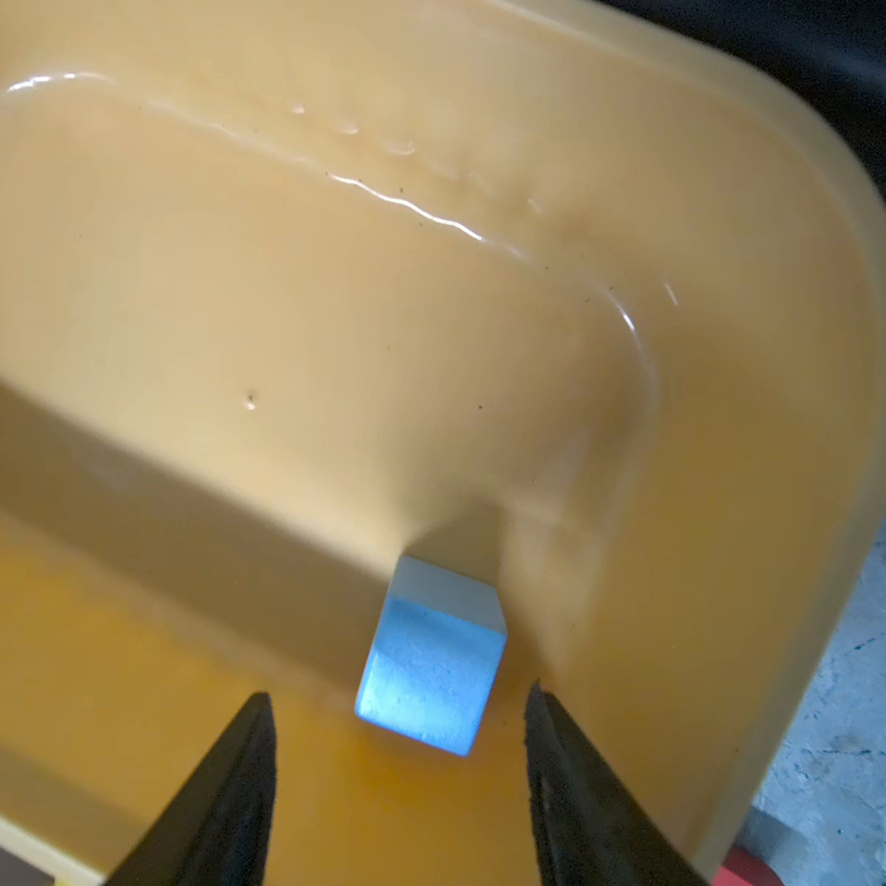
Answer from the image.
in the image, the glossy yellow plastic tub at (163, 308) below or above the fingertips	above
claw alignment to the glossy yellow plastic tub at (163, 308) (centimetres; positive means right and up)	-6.9, 5.3
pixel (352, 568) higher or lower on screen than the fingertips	higher
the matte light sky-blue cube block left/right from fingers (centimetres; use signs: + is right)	1.1
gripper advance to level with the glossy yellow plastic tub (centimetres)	8.7
